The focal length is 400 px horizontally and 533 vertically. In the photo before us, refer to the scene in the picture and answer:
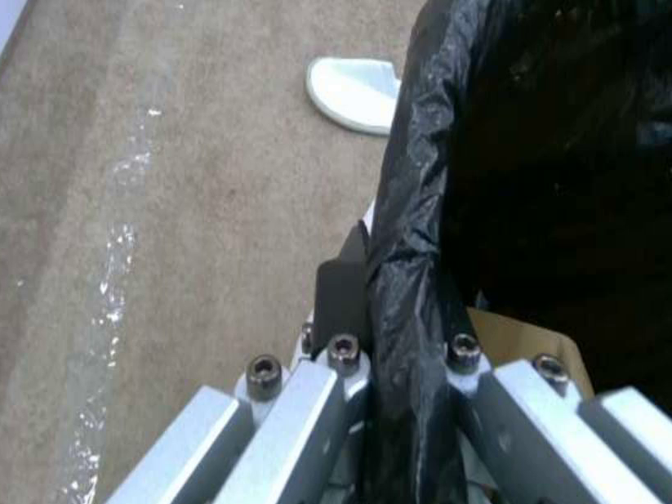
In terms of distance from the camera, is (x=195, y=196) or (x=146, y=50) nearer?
(x=195, y=196)

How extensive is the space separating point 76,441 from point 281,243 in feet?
0.901

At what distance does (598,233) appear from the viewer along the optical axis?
0.213m

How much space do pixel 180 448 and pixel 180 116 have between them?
0.583 m

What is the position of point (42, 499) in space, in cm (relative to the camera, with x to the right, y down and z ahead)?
(-28.2, 17.9, 38.8)

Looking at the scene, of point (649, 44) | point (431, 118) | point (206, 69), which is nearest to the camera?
point (431, 118)

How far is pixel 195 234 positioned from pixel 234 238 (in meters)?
0.050

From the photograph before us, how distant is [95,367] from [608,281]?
1.564 ft

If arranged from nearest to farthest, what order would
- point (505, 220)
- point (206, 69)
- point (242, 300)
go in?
point (505, 220)
point (242, 300)
point (206, 69)

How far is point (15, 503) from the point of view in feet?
1.261

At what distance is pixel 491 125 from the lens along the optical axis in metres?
0.181

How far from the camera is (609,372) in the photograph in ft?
0.753

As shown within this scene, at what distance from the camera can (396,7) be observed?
0.765m

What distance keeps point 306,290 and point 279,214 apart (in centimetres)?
9.2

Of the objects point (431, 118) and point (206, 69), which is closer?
point (431, 118)

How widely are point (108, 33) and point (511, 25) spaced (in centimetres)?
67.9

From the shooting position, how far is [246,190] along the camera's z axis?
0.555m

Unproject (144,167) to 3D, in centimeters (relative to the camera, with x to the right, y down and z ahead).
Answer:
(-25.9, -8.7, 55.0)

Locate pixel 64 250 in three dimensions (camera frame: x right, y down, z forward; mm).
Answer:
(-329, -1, 489)

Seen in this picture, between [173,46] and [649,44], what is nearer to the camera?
[649,44]

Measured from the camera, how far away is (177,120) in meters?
0.588

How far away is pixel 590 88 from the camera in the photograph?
0.177 metres

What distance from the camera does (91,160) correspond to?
54.3cm
